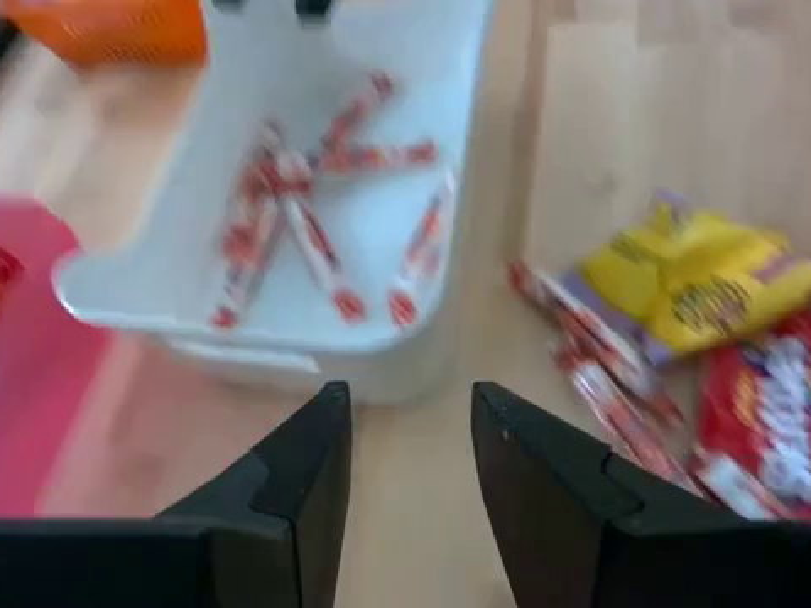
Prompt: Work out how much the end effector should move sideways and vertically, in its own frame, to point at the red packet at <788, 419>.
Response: 13.2 centimetres right, 4.2 centimetres down

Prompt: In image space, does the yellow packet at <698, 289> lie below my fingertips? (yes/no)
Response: No

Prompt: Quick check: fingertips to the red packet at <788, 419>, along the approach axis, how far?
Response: 6.2 centimetres

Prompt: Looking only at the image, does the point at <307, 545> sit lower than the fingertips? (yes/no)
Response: Yes

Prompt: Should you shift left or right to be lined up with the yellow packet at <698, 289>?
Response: Right

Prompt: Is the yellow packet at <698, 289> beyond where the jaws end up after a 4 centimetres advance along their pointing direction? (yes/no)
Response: Yes

